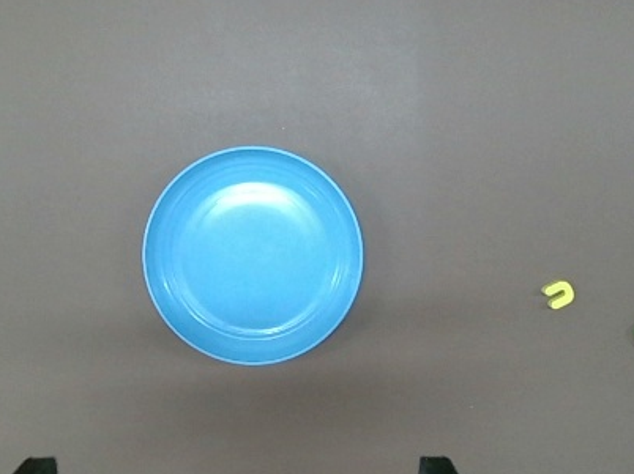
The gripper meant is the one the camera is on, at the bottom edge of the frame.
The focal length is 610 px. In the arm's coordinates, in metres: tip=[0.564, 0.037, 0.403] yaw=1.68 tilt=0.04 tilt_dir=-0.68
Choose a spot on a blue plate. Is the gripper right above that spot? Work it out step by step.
Blue plate: pixel (251, 257)
Where the gripper would land: (280, 256)
Gap right in the image: about -0.027 m
Gap up in the image: about 0.000 m
Image right, in the arm's axes = (cos(yaw), sin(yaw)) = (cos(1.68), sin(1.68)) = (-0.109, 0.994)
Image up, in the arm's axes = (-sin(yaw), cos(yaw)) = (-0.994, -0.109)
Move = gap right * image right + gap up * image up = -0.027 * (-0.109, 0.994) + 0.000 * (-0.994, -0.109) = (0.003, -0.027) m
Goal = tip + move = (0.564, 0.037) + (0.003, -0.027) = (0.567, 0.010) m
Length of the move = sqrt(0.003^2 + (-0.027)^2) = 0.027 m
Lined up (within 0.02 m)? 0.027 >= 0.02, so no
